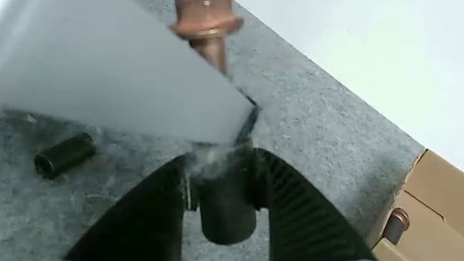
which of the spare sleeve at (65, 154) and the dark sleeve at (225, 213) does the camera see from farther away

the spare sleeve

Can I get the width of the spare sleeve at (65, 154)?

1.9 cm

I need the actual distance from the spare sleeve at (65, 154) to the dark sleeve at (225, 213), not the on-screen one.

17.6 cm

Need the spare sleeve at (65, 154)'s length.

4.0 cm

